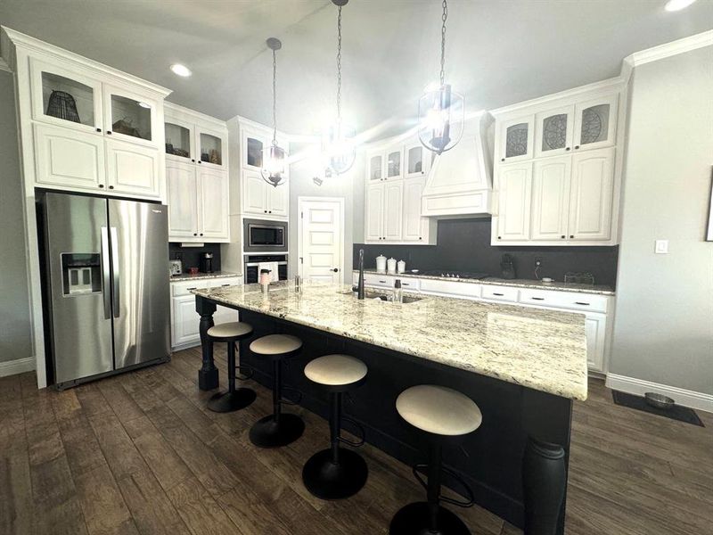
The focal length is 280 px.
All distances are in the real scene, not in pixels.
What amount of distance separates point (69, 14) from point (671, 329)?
5343 mm

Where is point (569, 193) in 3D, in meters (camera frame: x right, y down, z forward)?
(2.28, -0.80, 3.03)

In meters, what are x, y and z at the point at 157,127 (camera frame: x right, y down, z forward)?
(-2.18, -1.53, 3.11)

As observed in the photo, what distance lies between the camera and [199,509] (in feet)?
4.53

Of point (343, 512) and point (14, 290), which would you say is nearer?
point (343, 512)

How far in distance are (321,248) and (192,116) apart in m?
2.55

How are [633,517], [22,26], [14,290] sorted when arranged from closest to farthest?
[633,517]
[22,26]
[14,290]

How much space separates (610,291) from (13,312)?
5.80m

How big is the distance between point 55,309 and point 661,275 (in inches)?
204

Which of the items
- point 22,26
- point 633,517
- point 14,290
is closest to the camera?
point 633,517

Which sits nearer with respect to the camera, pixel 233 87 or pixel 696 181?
pixel 696 181

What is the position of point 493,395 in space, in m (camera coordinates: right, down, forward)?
(0.66, 0.62, 1.37)

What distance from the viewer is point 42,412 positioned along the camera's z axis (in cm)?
215

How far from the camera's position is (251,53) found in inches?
97.2

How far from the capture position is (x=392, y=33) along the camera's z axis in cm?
217

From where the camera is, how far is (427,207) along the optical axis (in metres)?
3.93

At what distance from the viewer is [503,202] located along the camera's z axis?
3.46 metres

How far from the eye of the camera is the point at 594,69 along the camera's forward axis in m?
2.61

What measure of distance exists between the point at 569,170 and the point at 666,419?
236cm

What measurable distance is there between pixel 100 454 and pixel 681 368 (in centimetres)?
436

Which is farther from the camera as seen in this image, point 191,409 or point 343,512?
point 191,409

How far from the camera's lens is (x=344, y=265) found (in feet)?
16.7

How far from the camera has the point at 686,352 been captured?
93.1 inches
